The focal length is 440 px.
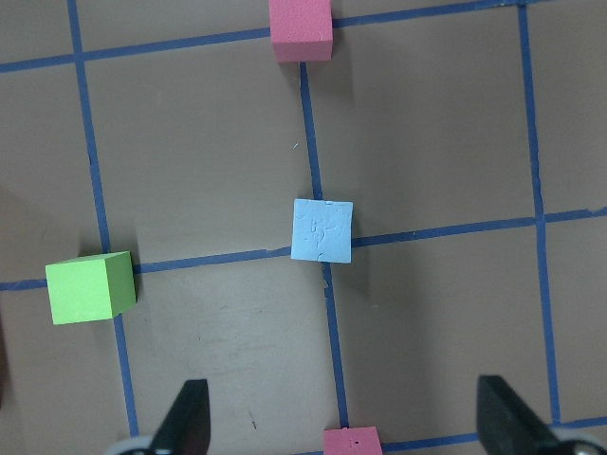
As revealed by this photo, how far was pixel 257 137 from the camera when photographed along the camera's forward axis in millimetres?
484

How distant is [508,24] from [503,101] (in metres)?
0.083

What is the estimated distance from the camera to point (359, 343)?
496 millimetres

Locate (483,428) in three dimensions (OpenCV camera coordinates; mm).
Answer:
(57, 64, 141)

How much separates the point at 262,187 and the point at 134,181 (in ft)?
0.467

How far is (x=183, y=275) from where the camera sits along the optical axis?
494mm

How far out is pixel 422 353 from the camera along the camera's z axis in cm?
49.6

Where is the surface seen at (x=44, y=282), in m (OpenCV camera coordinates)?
(-0.296, 0.061, 0.496)

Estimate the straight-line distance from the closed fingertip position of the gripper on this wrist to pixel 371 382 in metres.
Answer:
0.363

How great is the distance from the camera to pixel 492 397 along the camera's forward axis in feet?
0.438

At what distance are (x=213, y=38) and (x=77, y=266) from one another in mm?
278

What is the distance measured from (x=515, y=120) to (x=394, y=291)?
229 mm

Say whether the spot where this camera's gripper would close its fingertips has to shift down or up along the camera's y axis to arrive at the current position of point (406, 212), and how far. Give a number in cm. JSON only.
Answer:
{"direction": "up", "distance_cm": 7.6}

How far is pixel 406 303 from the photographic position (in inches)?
19.42

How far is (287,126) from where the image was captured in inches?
19.03

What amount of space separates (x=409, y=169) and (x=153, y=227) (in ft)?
0.957

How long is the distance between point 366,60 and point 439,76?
0.081 meters

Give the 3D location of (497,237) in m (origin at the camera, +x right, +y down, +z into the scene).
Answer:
(0.212, 0.009, 0.487)

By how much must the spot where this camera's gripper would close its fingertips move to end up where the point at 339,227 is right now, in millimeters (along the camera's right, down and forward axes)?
(20, -59, 270)

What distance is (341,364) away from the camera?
498 mm

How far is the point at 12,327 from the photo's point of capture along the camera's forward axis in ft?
1.635

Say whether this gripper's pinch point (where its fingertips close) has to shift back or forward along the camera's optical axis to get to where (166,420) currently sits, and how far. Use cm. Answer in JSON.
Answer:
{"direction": "back", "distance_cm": 4.1}
